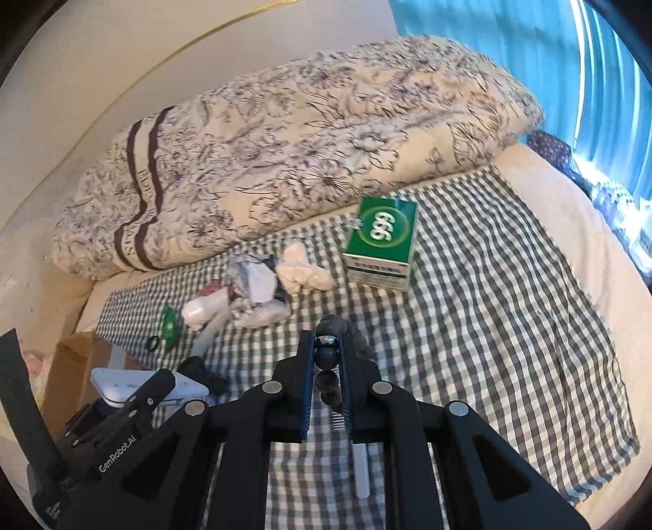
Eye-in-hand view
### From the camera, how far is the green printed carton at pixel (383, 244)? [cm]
27.3 cm

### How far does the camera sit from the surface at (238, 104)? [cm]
56.7 cm

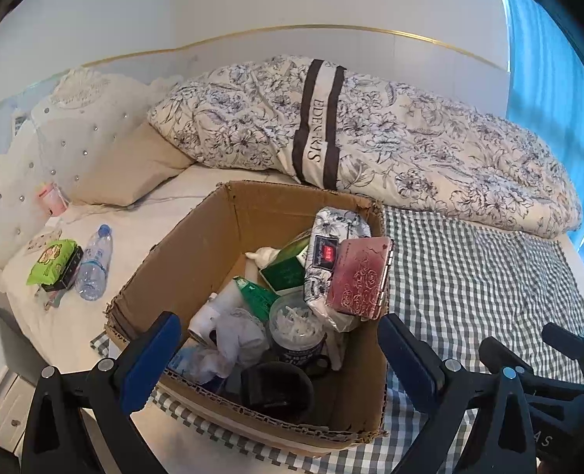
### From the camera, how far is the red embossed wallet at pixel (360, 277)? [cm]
20.1 cm

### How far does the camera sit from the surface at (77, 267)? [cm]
35.1 cm

